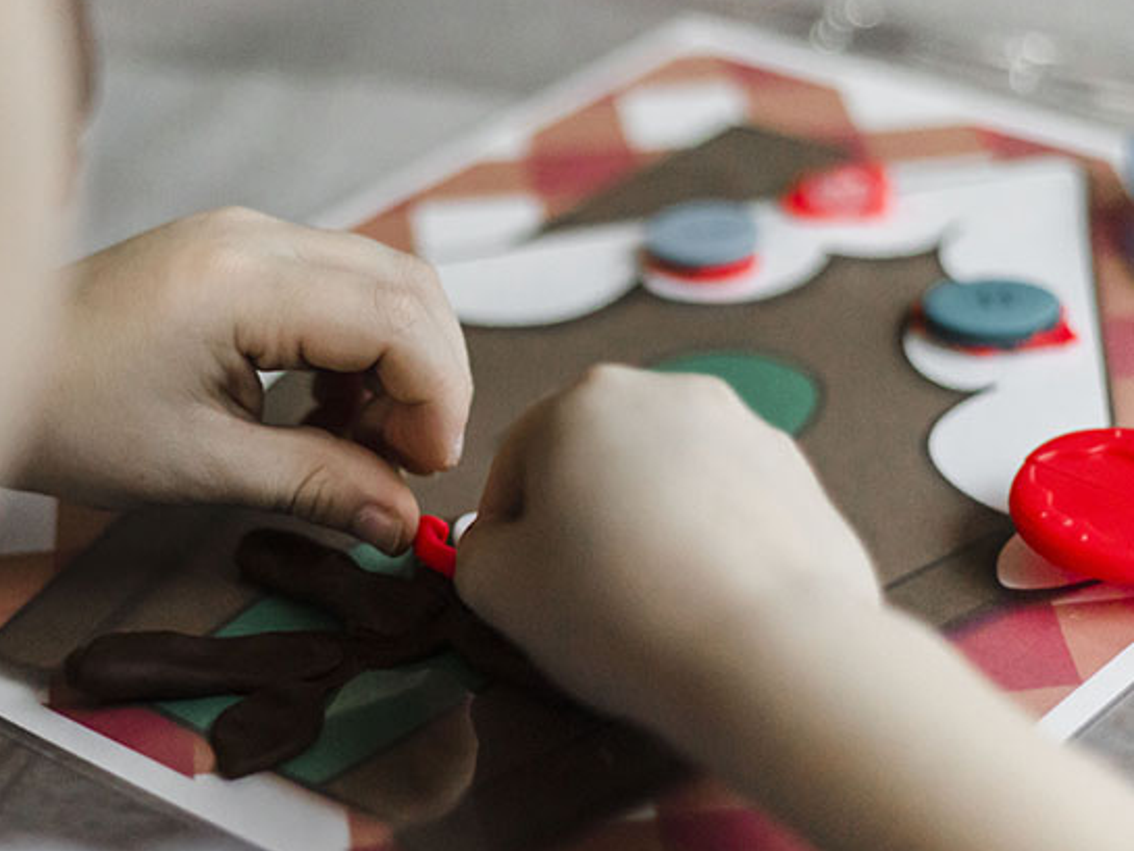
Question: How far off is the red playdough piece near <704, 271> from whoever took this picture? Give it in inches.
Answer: 21.1 inches.

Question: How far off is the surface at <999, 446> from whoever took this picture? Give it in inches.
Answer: 18.7 inches.

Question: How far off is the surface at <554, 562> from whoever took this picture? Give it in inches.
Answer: 15.5 inches.

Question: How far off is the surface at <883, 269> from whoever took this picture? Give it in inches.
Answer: 21.0 inches.

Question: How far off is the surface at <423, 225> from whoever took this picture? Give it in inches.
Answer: 22.7 inches.

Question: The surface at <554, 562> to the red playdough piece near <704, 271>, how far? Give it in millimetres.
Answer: 157 millimetres.

